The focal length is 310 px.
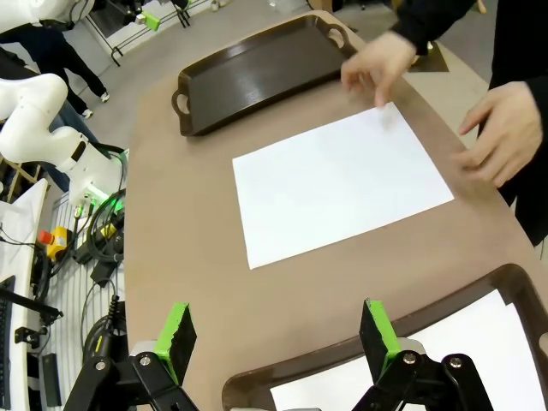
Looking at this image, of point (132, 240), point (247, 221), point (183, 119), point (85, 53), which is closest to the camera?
point (247, 221)

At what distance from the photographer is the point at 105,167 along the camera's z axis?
0.782 metres

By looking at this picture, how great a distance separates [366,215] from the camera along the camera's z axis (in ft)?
1.336

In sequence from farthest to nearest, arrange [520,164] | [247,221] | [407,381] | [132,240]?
1. [132,240]
2. [247,221]
3. [520,164]
4. [407,381]

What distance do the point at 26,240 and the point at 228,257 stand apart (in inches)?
34.87

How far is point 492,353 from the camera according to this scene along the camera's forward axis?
0.876ft

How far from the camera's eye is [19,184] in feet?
7.659

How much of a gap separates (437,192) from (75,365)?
0.870m

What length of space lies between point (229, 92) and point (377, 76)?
34.8 centimetres

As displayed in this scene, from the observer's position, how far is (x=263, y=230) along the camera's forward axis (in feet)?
1.469

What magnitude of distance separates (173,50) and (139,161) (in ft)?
10.861

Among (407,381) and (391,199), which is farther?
(391,199)

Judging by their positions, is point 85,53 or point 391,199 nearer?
point 391,199

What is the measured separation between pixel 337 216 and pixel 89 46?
486.6 centimetres

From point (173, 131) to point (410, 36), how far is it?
1.687 feet

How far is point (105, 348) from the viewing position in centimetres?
55.6

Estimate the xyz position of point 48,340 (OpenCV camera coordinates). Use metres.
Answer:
(-0.665, 0.363, 0.671)

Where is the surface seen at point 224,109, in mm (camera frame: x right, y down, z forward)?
(-110, -221, 614)

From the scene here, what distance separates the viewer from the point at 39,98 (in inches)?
22.16

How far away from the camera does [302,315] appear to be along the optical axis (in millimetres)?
370

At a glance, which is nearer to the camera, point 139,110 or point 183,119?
point 183,119

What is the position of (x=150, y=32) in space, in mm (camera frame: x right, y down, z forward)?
(-1912, -2741, 3826)

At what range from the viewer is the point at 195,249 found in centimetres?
47.0
